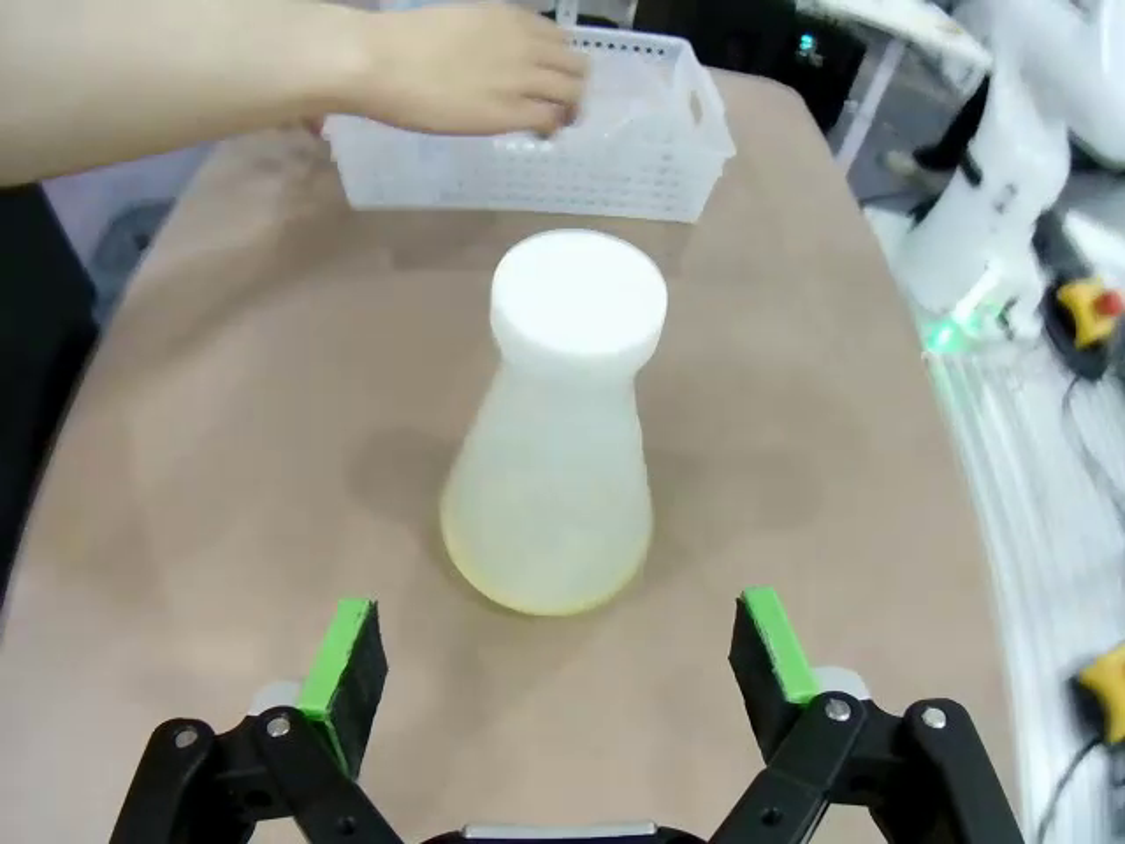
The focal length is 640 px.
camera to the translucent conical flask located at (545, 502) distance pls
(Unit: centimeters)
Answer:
It's 22.7 centimeters away.
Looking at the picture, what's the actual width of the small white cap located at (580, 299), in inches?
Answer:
I'd say 2.0 inches.
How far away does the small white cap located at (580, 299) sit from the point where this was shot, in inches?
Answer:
It's about 7.1 inches away.
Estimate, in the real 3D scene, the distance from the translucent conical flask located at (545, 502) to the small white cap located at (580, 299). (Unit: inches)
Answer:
Close to 3.1 inches.
